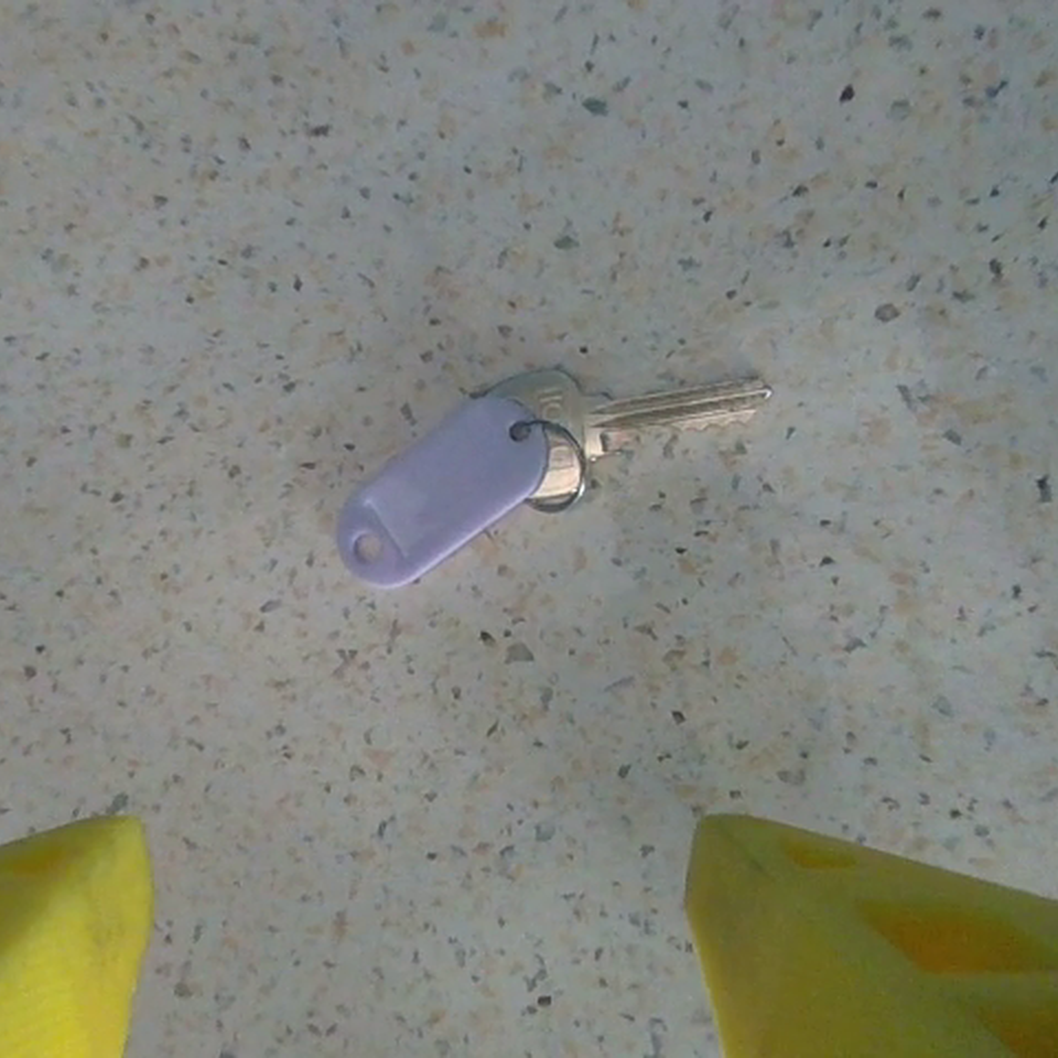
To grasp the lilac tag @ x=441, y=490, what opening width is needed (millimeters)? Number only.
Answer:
22
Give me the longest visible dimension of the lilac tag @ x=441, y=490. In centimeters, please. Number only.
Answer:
4.3
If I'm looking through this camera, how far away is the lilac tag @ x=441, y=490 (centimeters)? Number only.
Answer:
17.3
